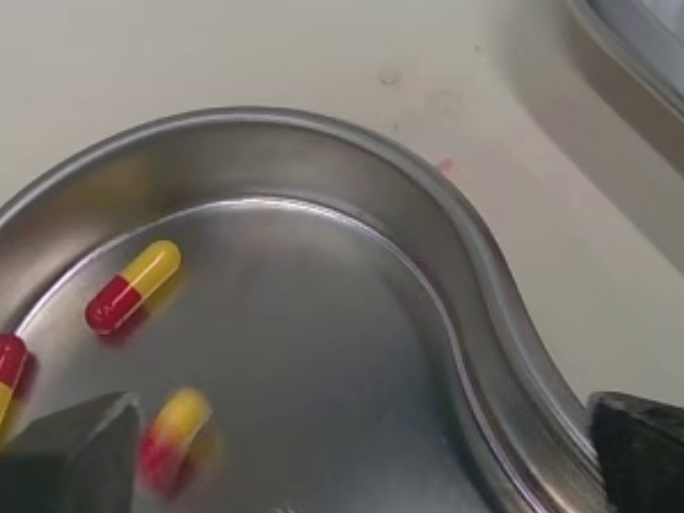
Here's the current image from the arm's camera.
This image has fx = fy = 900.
Estimate depth: the red-yellow capsules at (131, 289). 17.3 cm
depth from camera for pixel (643, 76) 17.8 cm
From where this photo was taken, how far away is pixel (232, 445)? 16.2 cm
Verify: pixel (92, 101) has smaller depth from the camera than pixel (200, 397). No
For this photo, is pixel (163, 417) or pixel (529, 124) closer to the camera? Pixel (163, 417)
how far the red-yellow capsules at (131, 289) from pixel (643, 76) 10.6 cm
Give me the direct distance from pixel (200, 397) to pixel (529, 124). 9.5 cm
At what distance from the camera does pixel (419, 330) appear? 17.4 cm
